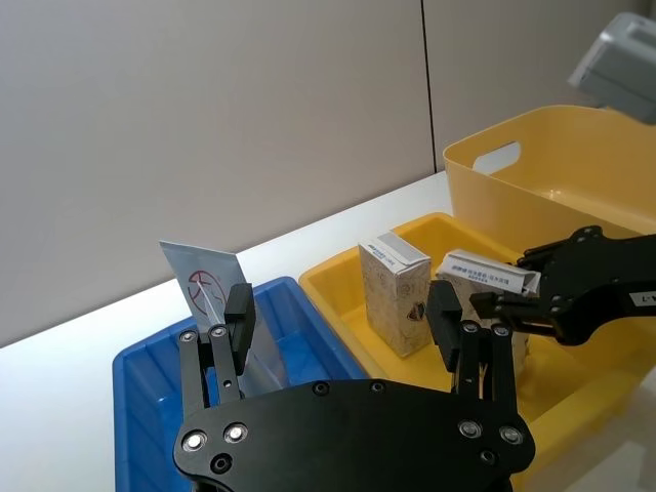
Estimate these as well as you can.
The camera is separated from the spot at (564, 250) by 24.2 centimetres.
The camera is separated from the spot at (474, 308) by 27.2 centimetres.
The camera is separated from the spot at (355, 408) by 11.7 centimetres.
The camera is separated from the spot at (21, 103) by 40.2 centimetres.
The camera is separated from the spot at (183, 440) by 11.2 centimetres.
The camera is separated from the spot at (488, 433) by 10.8 centimetres.
